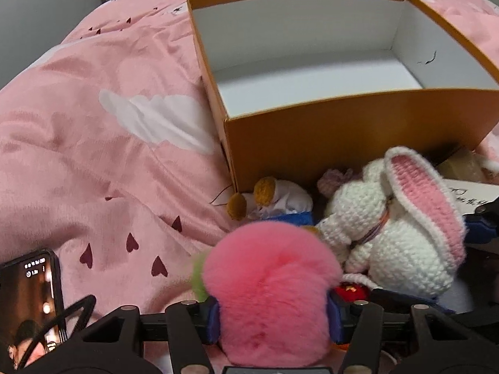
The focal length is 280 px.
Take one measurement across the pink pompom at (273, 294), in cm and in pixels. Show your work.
Real size ≈ 5.4 cm
Endpoints: (207, 294), (328, 294)
Size in the image = 328 − 207 = 121 px
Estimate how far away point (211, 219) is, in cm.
23.4
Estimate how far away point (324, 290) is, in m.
0.119
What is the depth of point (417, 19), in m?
0.261
